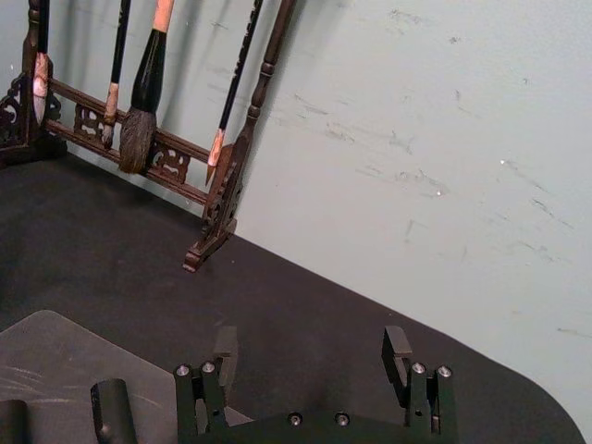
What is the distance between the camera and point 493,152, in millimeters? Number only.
342
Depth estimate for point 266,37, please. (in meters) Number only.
0.362
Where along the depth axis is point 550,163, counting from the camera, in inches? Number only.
13.0
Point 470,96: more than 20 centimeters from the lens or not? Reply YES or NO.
YES
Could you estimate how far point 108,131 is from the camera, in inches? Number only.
14.9
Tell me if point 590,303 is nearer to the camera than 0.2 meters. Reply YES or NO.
NO
